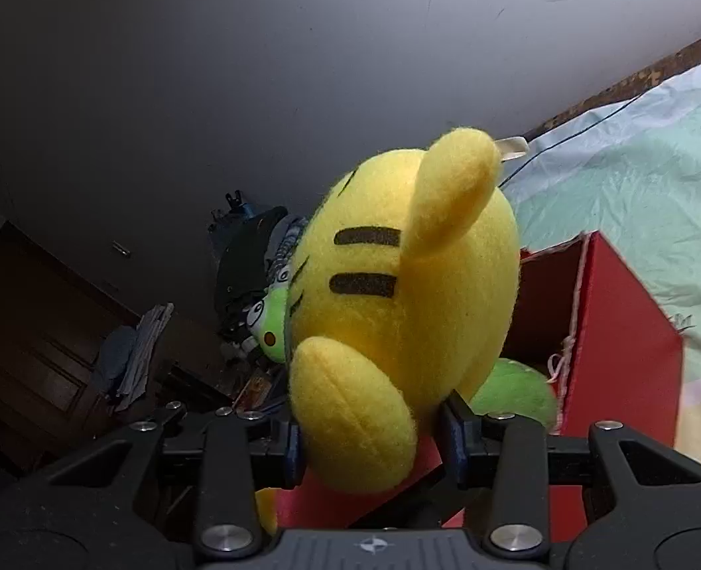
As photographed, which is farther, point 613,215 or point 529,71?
point 529,71

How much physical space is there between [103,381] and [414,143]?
1143 mm

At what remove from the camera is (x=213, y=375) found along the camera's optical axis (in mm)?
1271

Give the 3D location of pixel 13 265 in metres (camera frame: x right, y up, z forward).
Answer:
(-1.838, 0.091, 2.242)

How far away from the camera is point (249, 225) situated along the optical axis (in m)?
0.937

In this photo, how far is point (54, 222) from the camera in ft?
6.259

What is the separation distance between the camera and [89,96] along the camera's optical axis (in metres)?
1.026

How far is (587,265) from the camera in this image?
0.774 ft

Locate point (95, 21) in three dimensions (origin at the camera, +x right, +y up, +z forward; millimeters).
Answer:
(-521, 523, 798)

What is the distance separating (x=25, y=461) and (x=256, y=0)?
256.8 centimetres

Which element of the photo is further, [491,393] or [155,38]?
[155,38]

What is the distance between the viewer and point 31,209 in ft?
6.308

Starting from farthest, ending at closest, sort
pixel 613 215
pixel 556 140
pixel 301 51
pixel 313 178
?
pixel 313 178, pixel 301 51, pixel 556 140, pixel 613 215

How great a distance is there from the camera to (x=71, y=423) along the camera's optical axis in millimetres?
2277

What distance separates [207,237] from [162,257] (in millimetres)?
387

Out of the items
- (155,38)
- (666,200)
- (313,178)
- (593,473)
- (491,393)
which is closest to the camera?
(593,473)

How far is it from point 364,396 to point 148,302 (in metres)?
2.334

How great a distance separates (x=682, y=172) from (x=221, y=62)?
74.0 centimetres

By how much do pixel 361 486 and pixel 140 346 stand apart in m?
1.400

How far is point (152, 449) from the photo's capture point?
0.082 metres

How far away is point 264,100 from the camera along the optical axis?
2.748 feet

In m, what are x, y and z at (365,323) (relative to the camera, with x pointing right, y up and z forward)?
(0.003, -0.009, 0.114)

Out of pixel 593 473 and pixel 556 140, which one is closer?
pixel 593 473
